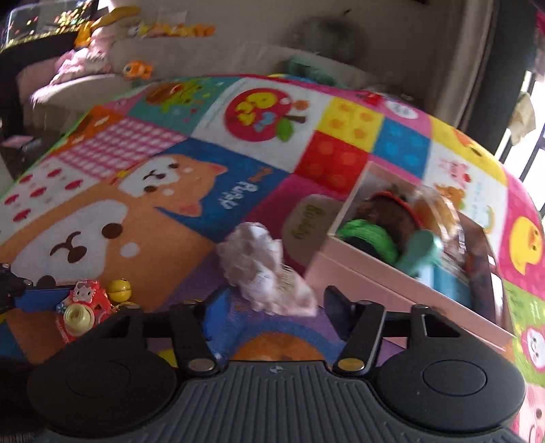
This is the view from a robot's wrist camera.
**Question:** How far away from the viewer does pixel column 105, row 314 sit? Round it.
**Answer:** approx. 0.13 meters

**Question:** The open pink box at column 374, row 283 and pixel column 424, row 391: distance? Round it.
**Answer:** approx. 0.13 meters

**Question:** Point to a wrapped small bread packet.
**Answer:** I can't find the wrapped small bread packet in this picture.

